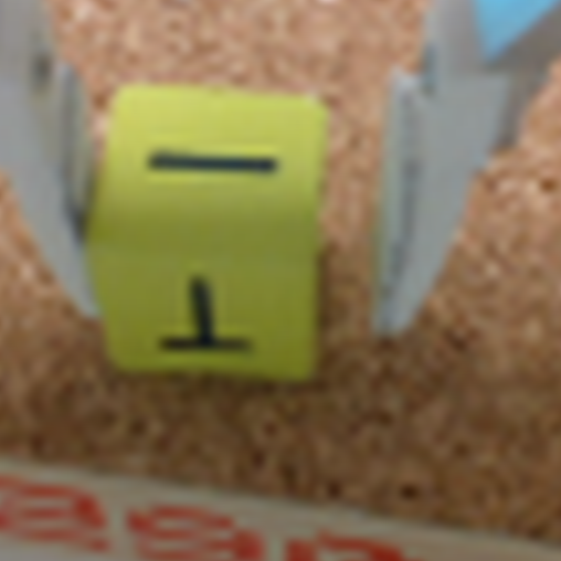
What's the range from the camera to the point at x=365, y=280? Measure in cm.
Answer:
19.8 centimetres.
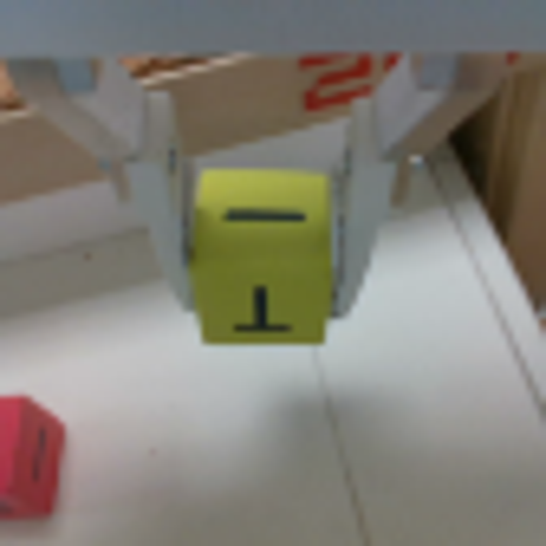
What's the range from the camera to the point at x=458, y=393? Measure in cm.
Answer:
25.3 centimetres.
